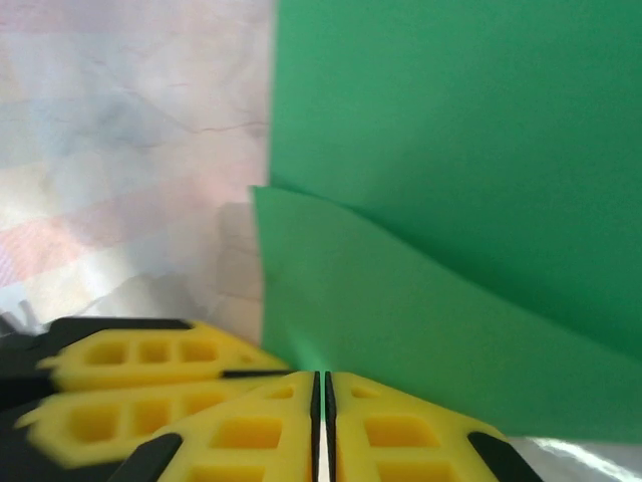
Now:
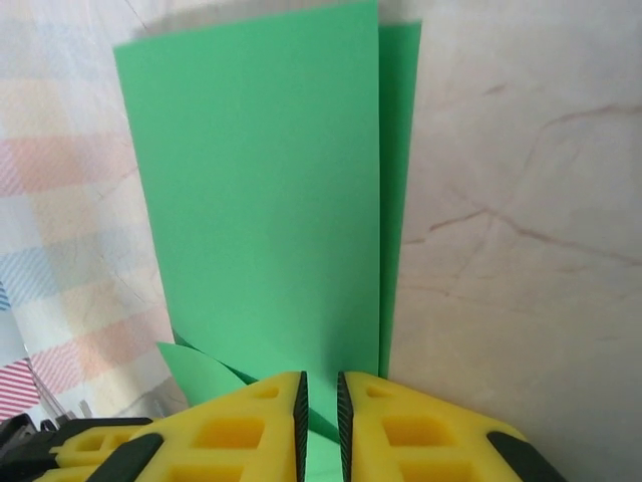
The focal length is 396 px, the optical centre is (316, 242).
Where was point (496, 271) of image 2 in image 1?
out of view
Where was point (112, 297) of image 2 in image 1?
[114, 139]
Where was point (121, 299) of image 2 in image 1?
[135, 139]
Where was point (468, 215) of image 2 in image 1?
out of view
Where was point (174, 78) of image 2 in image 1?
out of view
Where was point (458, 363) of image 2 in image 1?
out of view
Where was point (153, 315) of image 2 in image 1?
[213, 156]
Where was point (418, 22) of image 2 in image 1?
out of view
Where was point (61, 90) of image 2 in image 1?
out of view
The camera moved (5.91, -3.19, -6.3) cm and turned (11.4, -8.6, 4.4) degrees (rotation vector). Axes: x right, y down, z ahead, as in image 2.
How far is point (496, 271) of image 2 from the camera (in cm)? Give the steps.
Match in image 1: out of view, so can't triangulate
Depth by eye ≈ 6.2 cm
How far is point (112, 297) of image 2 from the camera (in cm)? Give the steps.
Match in image 1: (114, 139)
Lens distortion: small
Corrected for the turn = (114, 139) rotated by (-11.4, 8.6, -4.4) degrees = (185, 236)
Parallax in x = 185 - 112 = 73 px
Pixels from centre = 185 - 316 = -131 px
Depth = (focal length × move right - pixels from centre × move ahead) / parallax = (396 × 5.91 - (-131) × (-6.3)) / 73 = (2340.36 - 825.3) / 73 = 1515.06 / 73 = 20.8 cm
